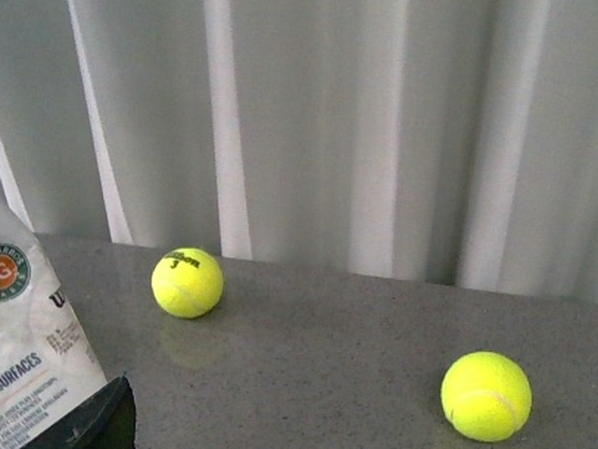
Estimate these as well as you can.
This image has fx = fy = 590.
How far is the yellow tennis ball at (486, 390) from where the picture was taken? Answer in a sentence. Looking through the camera, the yellow tennis ball at (486, 390) is about 43.0 centimetres away.
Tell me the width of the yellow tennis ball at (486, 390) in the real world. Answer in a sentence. From the image, the width of the yellow tennis ball at (486, 390) is estimated at 6.6 centimetres.
